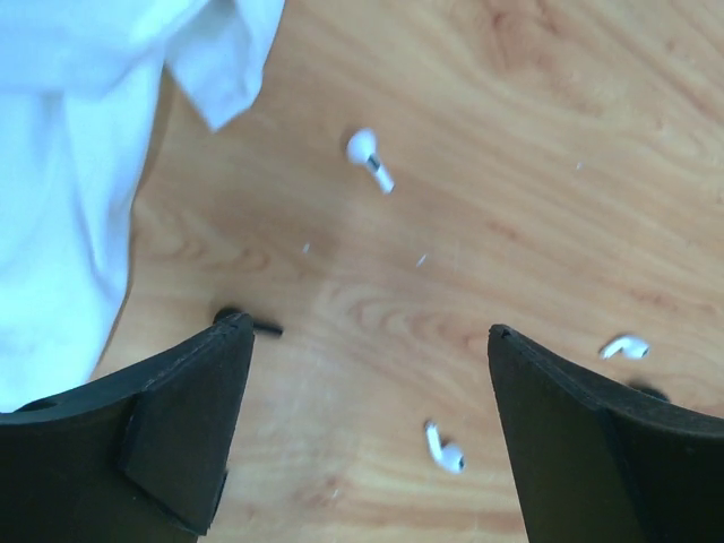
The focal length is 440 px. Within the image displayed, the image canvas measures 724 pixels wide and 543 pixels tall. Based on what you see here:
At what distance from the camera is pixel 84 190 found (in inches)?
6.38

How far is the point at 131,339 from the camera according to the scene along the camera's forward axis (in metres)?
0.19

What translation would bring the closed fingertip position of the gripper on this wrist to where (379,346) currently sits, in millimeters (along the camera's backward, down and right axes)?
(-89, 20, 6)

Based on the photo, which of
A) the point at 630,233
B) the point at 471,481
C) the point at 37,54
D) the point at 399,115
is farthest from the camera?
the point at 630,233

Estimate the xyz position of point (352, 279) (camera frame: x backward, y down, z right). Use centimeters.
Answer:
(-22.8, 0.2, -0.9)

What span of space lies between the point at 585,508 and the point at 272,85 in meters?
0.20

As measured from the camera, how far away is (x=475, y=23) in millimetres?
238

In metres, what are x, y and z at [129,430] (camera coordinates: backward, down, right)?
(-0.075, 0.027, -0.041)

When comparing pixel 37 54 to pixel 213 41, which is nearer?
pixel 37 54

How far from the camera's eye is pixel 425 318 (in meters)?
0.25

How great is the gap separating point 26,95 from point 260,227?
0.10 meters

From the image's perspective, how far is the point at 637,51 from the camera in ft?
0.94

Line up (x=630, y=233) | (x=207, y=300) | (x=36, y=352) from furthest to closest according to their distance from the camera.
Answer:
(x=630, y=233)
(x=207, y=300)
(x=36, y=352)

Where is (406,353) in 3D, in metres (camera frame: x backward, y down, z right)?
(-0.245, 0.043, 0.021)

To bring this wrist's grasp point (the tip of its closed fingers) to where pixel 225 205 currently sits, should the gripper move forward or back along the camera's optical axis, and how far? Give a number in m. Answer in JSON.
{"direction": "forward", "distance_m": 0.051}

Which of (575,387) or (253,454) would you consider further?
(253,454)

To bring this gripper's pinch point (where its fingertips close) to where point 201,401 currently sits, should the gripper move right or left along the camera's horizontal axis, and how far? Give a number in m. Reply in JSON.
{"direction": "left", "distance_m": 0.040}

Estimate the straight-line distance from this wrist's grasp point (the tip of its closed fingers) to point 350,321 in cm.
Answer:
8.1

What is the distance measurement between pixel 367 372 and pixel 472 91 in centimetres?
16.4

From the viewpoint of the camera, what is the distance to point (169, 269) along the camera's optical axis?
0.636 feet

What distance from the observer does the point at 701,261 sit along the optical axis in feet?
1.10

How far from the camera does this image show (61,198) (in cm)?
16.1

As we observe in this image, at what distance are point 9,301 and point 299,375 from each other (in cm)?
12.2

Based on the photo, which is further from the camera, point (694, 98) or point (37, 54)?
point (694, 98)

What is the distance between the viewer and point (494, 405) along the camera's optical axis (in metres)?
0.27

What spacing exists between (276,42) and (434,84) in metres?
0.08

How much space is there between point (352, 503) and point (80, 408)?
20.6cm
